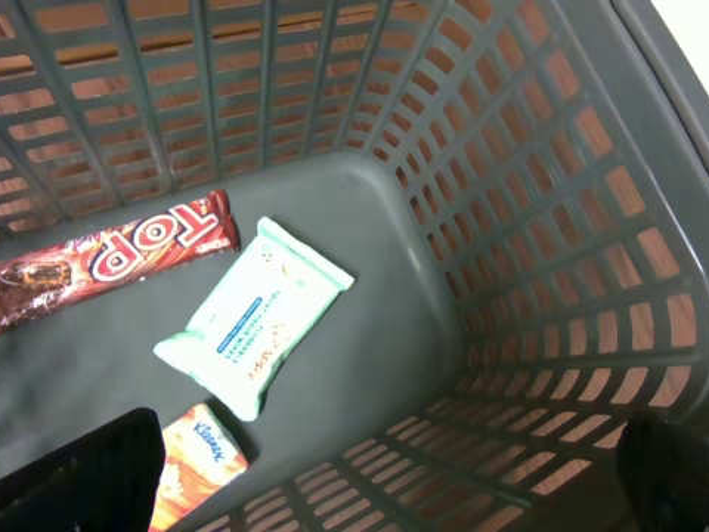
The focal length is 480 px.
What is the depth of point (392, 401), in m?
0.380
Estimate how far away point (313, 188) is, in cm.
41.4
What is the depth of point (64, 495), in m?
0.071
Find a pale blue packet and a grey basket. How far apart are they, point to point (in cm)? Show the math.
Pale blue packet: at (271, 297), depth ≈ 35.7 cm
Grey basket: at (529, 200), depth ≈ 30.1 cm
Gap across the image ≈ 18.7 cm
Depth gap = 35.7 − 30.1 = 5.6 cm
Total distance = √(gap across the image² + depth gap²) = √(18.7² + 5.6²) = 19.5 cm
